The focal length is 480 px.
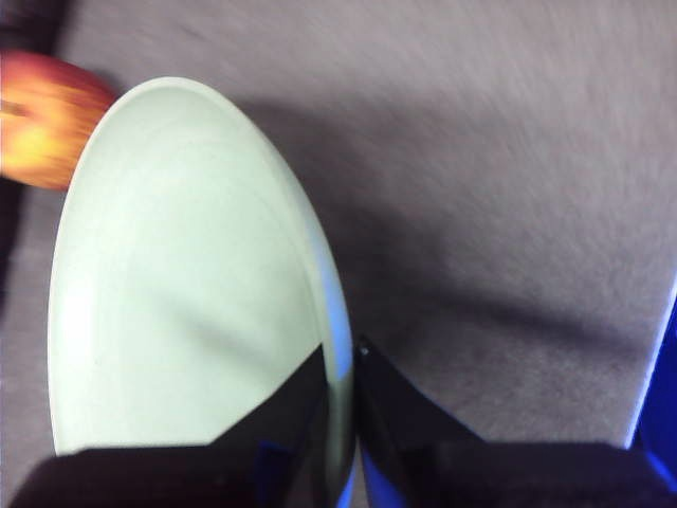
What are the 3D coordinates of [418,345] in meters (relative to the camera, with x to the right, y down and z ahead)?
(0.029, 0.037, 0.196)

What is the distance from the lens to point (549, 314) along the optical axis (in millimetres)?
174

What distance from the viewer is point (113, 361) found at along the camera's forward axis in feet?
0.739

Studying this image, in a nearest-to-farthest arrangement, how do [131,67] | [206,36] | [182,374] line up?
[182,374]
[206,36]
[131,67]

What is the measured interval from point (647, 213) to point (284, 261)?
4.81 inches

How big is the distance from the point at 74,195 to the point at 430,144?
15.9 centimetres

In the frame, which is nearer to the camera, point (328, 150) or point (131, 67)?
point (328, 150)

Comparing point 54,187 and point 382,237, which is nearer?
point 382,237

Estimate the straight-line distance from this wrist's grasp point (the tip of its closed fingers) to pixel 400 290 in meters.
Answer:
0.072

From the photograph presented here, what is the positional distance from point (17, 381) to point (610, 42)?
0.399m

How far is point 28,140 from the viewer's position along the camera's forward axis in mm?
236

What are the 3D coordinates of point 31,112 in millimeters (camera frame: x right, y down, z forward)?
(-152, -69, 233)

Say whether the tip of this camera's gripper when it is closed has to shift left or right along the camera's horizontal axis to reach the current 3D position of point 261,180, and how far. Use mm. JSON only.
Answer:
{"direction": "left", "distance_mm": 27}

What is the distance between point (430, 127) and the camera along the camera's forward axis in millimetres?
197

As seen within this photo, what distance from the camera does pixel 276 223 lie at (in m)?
0.159

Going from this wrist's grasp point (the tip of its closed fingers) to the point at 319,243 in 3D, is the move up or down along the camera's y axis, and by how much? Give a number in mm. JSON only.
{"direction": "up", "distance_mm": 29}

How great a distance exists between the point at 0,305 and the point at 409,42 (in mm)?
328

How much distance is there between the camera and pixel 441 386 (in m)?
0.190

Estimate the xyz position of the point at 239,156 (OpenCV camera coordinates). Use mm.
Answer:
(-36, -33, 161)

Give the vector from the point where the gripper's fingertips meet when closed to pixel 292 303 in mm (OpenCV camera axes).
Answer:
(-18, -11, 25)

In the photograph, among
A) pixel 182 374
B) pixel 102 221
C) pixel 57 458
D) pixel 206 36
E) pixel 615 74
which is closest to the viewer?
pixel 57 458

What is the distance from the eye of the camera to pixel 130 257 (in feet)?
0.722

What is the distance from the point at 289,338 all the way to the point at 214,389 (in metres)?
0.049

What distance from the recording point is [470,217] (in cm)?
18.8

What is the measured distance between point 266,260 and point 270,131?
0.308ft

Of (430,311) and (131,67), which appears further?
(131,67)

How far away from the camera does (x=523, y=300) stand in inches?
6.99
